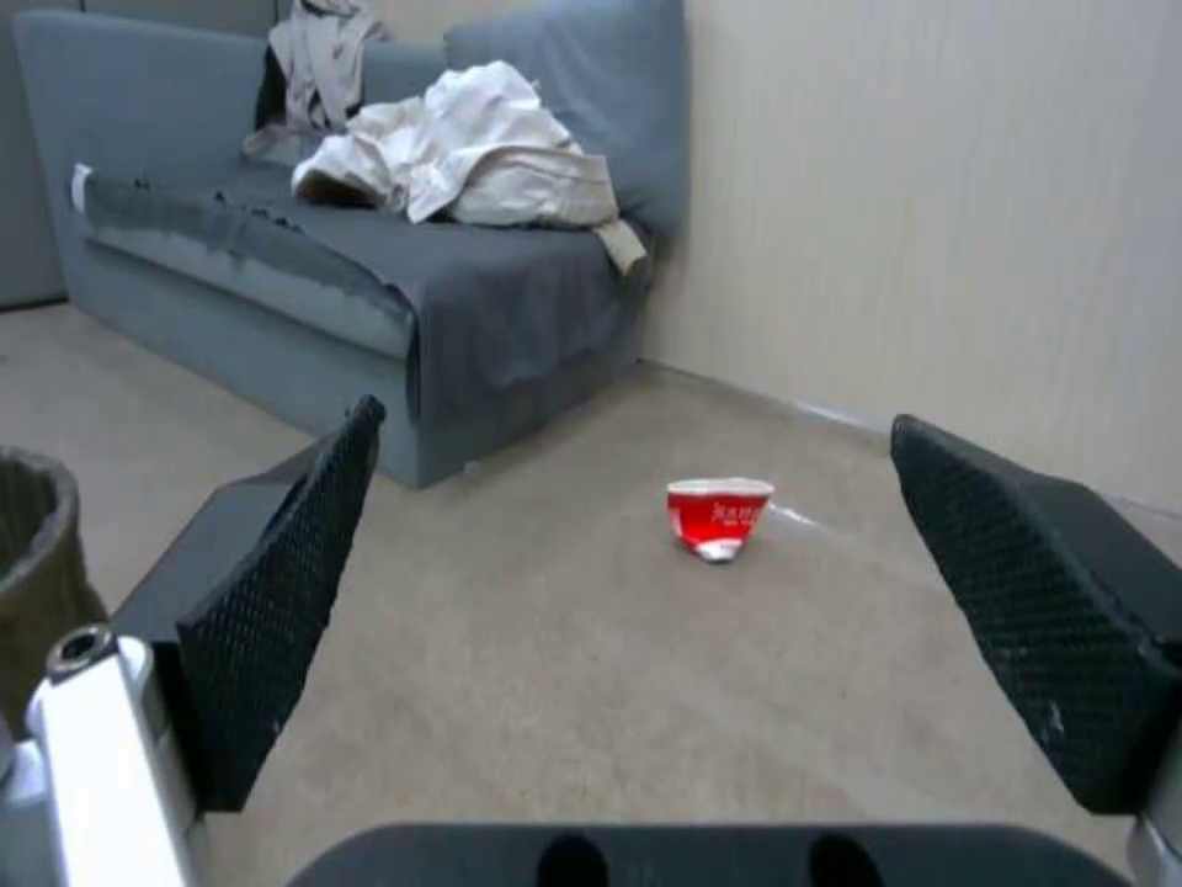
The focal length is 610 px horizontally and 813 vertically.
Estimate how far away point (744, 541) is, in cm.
90.7
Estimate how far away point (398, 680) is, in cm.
66.9
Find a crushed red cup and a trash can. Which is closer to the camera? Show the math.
Crushed red cup: pixel (715, 513), depth: about 88.0 cm
Trash can: pixel (47, 595), depth: about 35.6 cm
Depths: 35.6 < 88.0
Answer: trash can
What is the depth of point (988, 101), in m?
1.078
